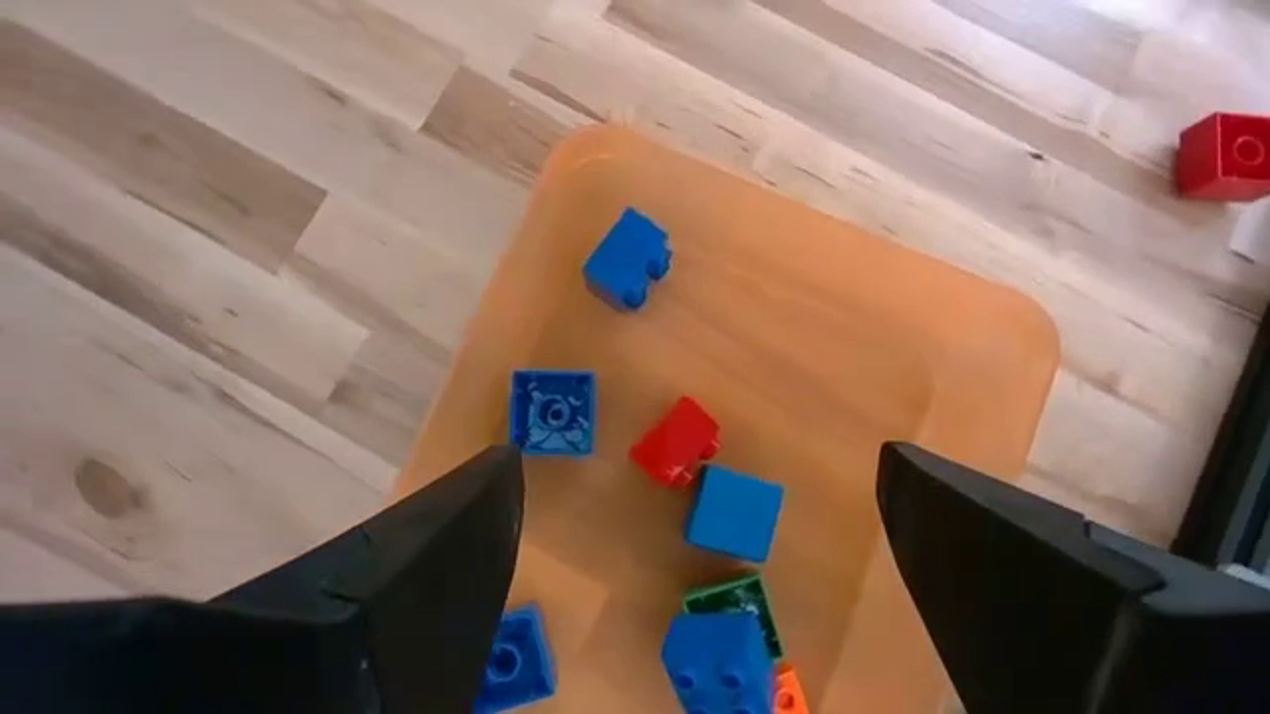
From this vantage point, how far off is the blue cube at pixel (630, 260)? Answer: Along the camera's viewing axis, the blue cube at pixel (630, 260) is 0.252 m out.
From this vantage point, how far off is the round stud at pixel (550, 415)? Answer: Along the camera's viewing axis, the round stud at pixel (550, 415) is 0.240 m out.
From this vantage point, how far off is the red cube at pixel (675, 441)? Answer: Along the camera's viewing axis, the red cube at pixel (675, 441) is 0.244 m out.
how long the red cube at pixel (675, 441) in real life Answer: Taking its longest dimension, the red cube at pixel (675, 441) measures about 0.032 m.
